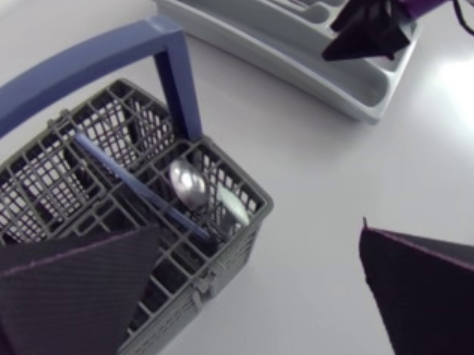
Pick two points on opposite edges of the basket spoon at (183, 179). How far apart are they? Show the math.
Real size ≈ 3.0 cm
Opposite edges: (169, 165), (209, 205)
Size in pixels = sqrt((209 - 169)^2 + (205 - 165)^2) = 57 px
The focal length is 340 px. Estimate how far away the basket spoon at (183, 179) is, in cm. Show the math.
Depth = focal length * real size / size in pixels = 340 * 3.0 / 57 = 17.9 cm
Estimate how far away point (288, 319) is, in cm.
26.1
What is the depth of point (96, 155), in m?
0.19
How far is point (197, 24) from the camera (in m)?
0.42
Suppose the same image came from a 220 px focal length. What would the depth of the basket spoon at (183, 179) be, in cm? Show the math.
Depth = focal length * real size / size in pixels = 220 * 3.0 / 57 = 11.6 cm
